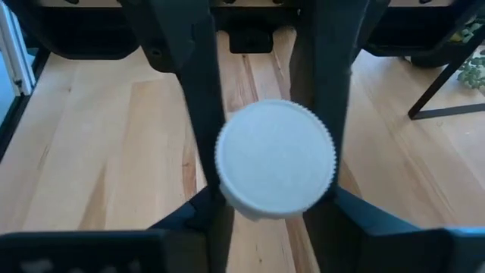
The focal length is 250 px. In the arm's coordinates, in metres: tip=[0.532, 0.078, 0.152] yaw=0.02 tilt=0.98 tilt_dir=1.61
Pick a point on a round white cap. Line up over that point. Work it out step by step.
Round white cap: at (276, 158)
Spot straight below the gripper: (262, 250)
Gap right in the image ≈ -0.002 m
Gap up in the image ≈ -0.017 m (measured parallel to the ground, though from here the point appears above the landing spot)
Image right, in the arm's axes = (cos(yaw), sin(yaw)) = (cos(0.02), sin(0.02)) = (1.000, 0.020)
Image up, in the arm's axes = (-sin(yaw), cos(yaw)) = (-0.020, 1.000)
Move = gap right × image right + gap up × image up = -0.002 × (1.000, 0.020) + (-0.017) × (-0.020, 1.000) = (-0.002, -0.017) m
Target = tip + move = (0.532, 0.078) + (-0.002, -0.017) = (0.530, 0.061) m
Length of the move = √((-0.002)² + (-0.017)²) = 0.017 m
Lined up before moving (within 0.02 m)? 0.017 < 0.02, so yes
